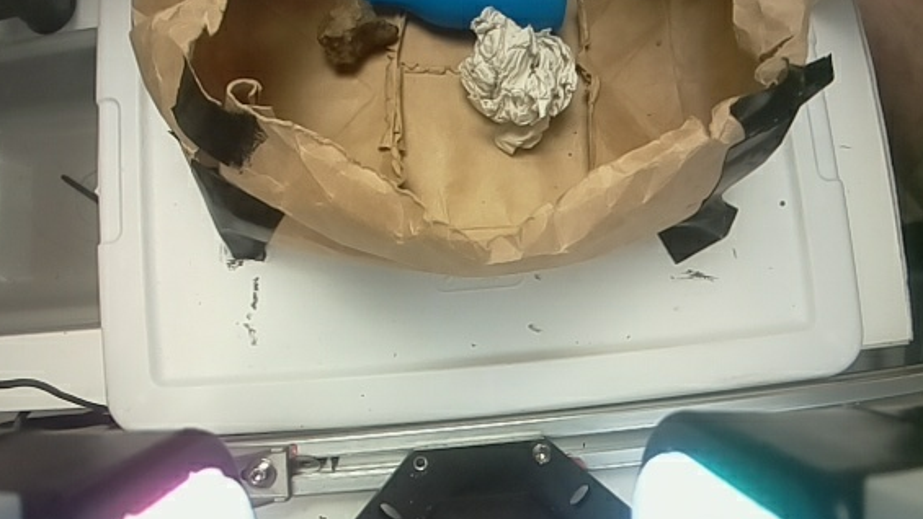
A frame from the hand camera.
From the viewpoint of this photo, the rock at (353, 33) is 26.9 centimetres away.
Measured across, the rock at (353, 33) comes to 3.2 centimetres.
